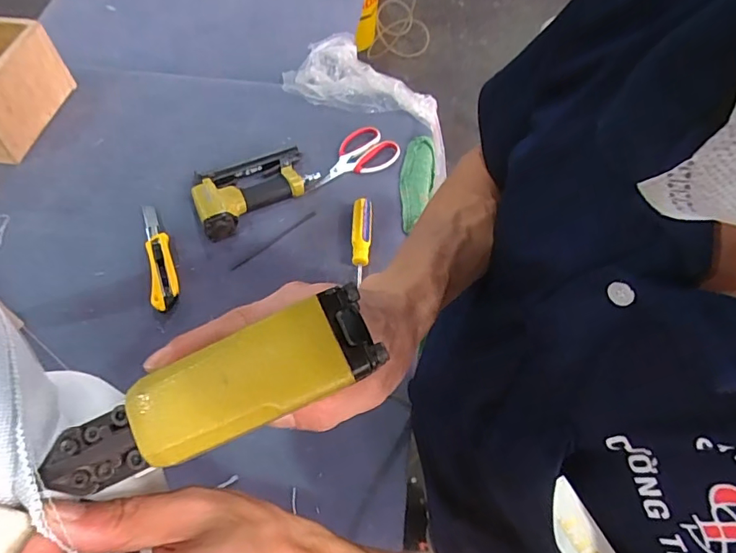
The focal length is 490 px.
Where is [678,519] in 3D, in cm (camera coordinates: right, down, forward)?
(12.8, 10.0, 20.3)

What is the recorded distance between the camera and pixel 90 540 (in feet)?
0.653

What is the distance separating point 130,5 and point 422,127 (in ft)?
2.677

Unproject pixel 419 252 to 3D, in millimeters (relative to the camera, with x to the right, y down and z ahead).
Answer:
(38, -18, 361)

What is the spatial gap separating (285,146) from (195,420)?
72.7cm

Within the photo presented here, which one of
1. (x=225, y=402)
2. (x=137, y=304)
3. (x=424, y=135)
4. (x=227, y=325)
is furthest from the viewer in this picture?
(x=424, y=135)

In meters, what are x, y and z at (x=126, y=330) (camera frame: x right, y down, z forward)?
(-0.330, 0.074, 0.673)

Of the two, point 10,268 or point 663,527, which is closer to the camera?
point 663,527

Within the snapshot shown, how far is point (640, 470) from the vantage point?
216 millimetres

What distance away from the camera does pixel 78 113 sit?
3.031 feet

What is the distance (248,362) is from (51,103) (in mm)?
944

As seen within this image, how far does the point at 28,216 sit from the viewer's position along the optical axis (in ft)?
2.542

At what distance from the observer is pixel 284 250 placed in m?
0.755

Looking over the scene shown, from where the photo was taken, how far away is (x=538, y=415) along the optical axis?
0.870 ft

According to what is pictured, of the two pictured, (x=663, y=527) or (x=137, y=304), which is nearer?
(x=663, y=527)

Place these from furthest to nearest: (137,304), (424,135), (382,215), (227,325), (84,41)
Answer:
(84,41) > (424,135) > (382,215) > (137,304) > (227,325)

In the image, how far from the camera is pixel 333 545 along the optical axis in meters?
0.263

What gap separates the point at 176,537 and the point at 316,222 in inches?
23.83

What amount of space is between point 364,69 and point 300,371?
3.141ft

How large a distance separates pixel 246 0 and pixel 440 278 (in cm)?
127.3

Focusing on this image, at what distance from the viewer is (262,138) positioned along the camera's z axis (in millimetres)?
871

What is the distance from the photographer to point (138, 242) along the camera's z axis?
754mm

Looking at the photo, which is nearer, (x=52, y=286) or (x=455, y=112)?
(x=52, y=286)
